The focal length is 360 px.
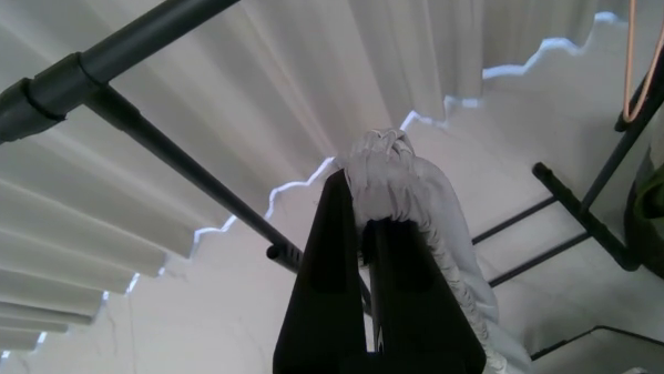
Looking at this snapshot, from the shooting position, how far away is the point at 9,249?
114.8cm

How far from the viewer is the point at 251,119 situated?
1.153 meters

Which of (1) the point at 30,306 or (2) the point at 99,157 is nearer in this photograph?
(2) the point at 99,157

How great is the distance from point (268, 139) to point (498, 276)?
0.871 metres

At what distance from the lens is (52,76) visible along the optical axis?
25.5cm

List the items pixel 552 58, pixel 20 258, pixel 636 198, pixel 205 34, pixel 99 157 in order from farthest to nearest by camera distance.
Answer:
pixel 552 58 → pixel 20 258 → pixel 99 157 → pixel 205 34 → pixel 636 198

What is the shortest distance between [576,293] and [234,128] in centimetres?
115.1

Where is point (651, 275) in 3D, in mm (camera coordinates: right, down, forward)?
(893, 249, 1012)

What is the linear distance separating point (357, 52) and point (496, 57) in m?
0.600

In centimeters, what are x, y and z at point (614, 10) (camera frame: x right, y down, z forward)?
(106.6, -66.5, 136.5)

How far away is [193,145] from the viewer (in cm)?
113.1

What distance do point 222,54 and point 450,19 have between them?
0.707 metres

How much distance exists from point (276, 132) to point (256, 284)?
0.590 m

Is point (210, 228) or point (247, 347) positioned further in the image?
point (210, 228)

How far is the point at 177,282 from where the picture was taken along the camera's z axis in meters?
1.493

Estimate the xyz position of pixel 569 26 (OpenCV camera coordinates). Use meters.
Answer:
(0.885, -0.600, 1.345)

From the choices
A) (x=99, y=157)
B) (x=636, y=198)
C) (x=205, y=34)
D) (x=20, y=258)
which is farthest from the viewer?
(x=20, y=258)

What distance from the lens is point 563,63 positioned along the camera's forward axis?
4.550ft

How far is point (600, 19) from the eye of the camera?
140.6 cm

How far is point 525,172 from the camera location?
4.091 ft

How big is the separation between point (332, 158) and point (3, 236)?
1.129 metres

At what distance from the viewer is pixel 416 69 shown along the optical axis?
123.5cm

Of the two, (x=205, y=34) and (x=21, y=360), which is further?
(x=21, y=360)
